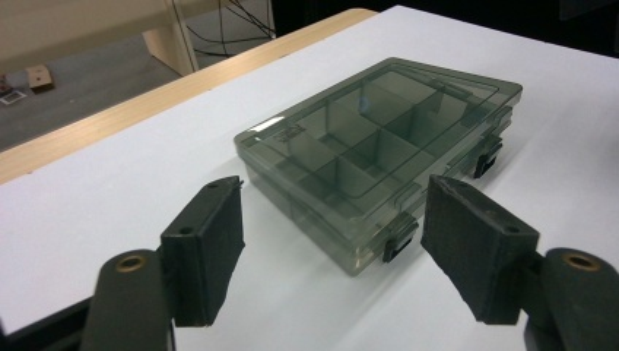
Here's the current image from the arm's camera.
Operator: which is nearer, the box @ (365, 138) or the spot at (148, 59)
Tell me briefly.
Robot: The box @ (365, 138) is in front.
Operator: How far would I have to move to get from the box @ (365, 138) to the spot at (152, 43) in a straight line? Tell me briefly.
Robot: About 209.7 cm, straight-line.
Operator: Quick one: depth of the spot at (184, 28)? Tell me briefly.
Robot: Looks like 159.0 cm.
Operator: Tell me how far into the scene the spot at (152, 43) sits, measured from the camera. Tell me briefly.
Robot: About 193.9 cm from the camera.
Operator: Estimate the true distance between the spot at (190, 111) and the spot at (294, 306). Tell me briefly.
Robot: Looks like 25.6 cm.
